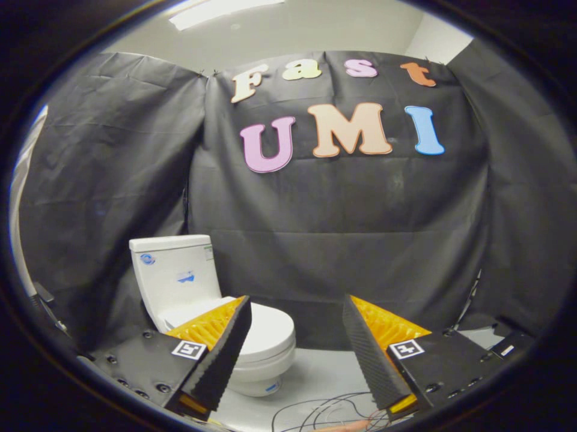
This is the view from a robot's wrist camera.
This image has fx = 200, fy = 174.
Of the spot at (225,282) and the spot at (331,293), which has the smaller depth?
the spot at (331,293)
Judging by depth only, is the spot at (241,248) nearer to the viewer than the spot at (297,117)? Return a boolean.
false
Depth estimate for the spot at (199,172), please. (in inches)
38.5 inches
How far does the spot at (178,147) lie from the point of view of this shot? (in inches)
33.7 inches
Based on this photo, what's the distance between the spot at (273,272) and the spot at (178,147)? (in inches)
34.5 inches
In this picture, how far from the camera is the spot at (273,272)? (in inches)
35.3 inches
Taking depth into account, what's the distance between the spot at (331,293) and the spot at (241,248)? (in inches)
19.7 inches
